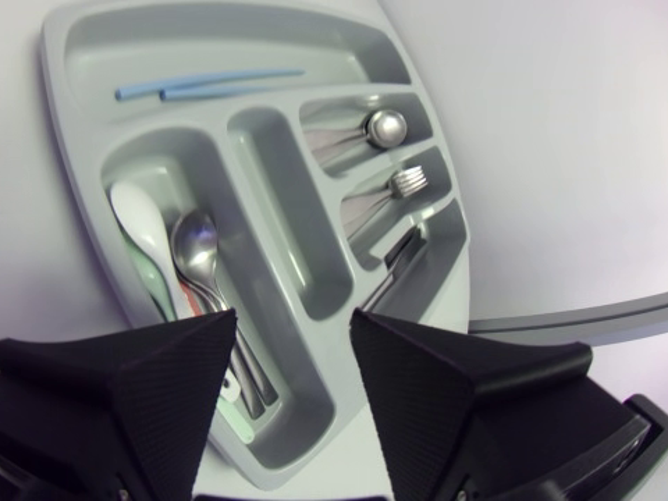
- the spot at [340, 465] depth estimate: 22.7 centimeters.
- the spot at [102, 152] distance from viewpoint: 9.8 centimeters.
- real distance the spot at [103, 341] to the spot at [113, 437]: 2.4 centimeters.
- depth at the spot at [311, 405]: 18.0 centimeters.
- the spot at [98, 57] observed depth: 11.6 centimeters.
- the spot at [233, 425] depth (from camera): 15.4 centimeters.
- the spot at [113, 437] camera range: 3.9 centimeters.
